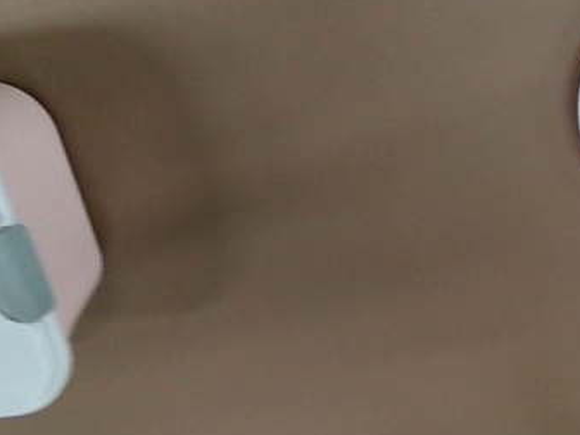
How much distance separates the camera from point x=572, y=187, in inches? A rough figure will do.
20 in.

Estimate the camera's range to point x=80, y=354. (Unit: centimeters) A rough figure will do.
67 cm.

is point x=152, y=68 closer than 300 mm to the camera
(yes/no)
No.

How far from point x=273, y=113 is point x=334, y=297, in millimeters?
173 mm.

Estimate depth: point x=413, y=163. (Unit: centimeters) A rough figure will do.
53 cm.

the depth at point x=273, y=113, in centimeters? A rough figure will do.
53 cm.

